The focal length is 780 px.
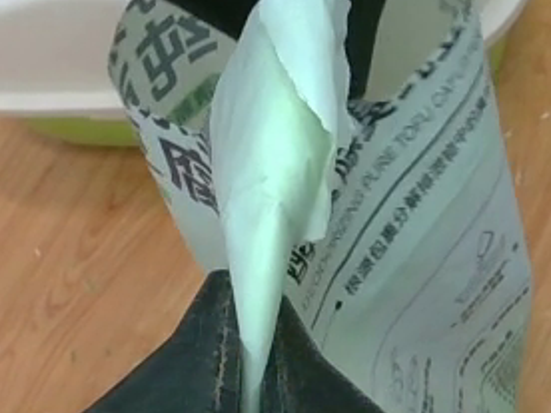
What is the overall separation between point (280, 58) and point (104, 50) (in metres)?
0.282

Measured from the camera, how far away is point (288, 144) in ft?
0.399

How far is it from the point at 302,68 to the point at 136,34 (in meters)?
0.099

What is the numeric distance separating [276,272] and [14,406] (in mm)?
375

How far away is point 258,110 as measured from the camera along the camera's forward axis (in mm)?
127

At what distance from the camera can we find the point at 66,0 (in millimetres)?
373

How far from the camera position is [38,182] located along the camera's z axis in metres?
0.527

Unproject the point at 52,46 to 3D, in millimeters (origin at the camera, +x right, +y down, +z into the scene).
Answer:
(-115, -83, 399)

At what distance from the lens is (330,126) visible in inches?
4.88

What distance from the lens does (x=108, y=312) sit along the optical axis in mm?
452

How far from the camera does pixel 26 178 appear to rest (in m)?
0.534

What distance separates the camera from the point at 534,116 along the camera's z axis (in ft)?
1.350

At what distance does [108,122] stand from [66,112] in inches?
1.36

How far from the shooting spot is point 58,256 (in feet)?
1.600

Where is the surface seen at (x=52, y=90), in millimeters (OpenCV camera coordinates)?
(-123, -64, 425)

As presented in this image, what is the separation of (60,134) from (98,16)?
14.1 cm

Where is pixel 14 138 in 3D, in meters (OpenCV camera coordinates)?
(-0.189, -0.049, 0.559)
